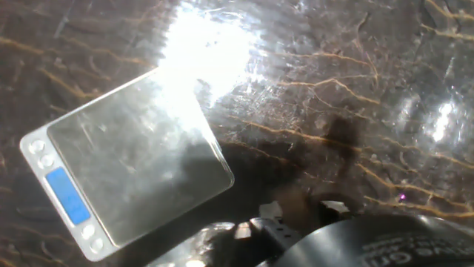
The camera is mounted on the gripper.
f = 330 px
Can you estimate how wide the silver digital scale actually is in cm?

13.0 cm

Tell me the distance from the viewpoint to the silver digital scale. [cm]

25.2 cm

